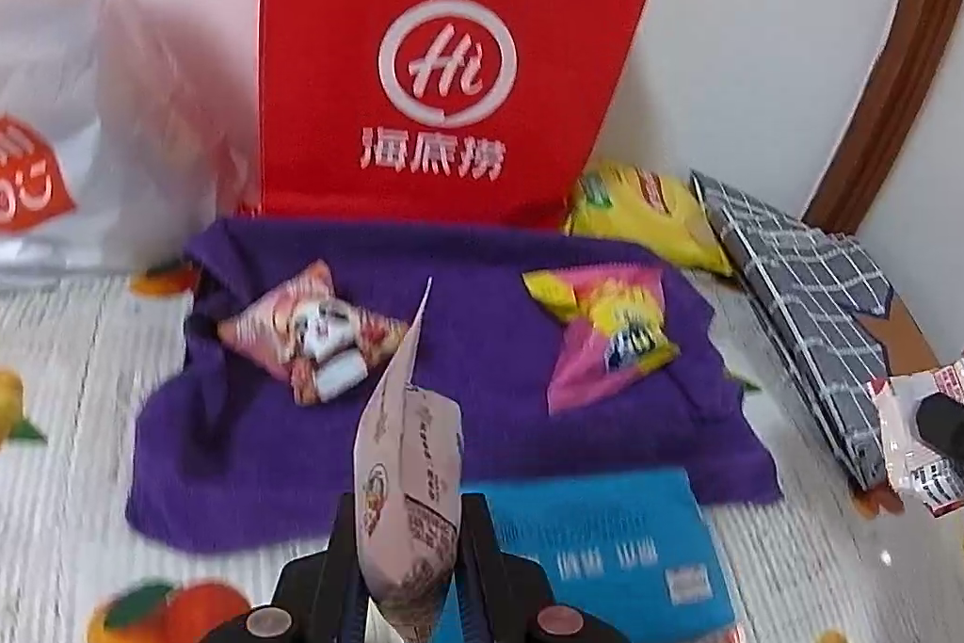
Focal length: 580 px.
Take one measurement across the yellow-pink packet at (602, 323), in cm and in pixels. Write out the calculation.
Actual size ≈ 8.4 cm
Endpoints: (591, 267), (616, 394)
Apparent size = √((616 - 591)² + (394 - 267)²) = 129 px
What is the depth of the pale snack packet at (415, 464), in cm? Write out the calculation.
Actual size ≈ 2.1 cm
Endpoints: (353, 463), (461, 466)
Apparent size = √((461 - 353)² + (466 - 463)²) = 108 px
Depth = focal length · actual size / apparent size = 580 · 2.1 / 108 = 11.3 cm
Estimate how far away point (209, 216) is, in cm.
38.3
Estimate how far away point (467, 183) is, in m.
0.39
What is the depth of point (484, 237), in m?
0.41
